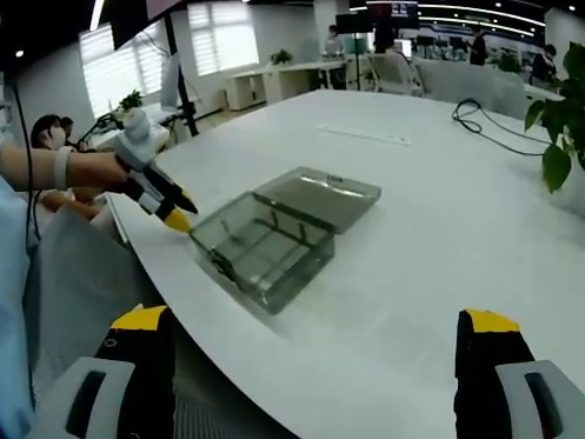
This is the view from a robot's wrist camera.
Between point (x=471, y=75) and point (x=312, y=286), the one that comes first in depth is point (x=312, y=286).
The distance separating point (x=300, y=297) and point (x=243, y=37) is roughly 585.7 centimeters.
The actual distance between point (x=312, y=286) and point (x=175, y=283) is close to 18.7 centimeters.
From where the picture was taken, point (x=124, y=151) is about 29.2 centimeters away.
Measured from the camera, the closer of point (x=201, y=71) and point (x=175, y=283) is point (x=175, y=283).
